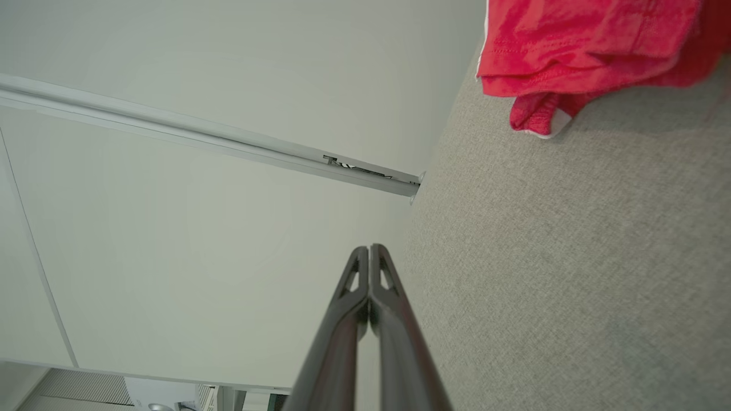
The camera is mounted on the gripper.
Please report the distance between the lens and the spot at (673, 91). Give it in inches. 4.9
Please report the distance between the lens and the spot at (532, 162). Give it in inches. 8.1
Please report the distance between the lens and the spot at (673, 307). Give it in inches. 4.3
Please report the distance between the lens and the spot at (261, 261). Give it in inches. 29.9
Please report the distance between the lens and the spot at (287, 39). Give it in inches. 21.0
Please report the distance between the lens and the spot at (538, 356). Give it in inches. 6.4
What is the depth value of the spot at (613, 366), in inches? 4.9
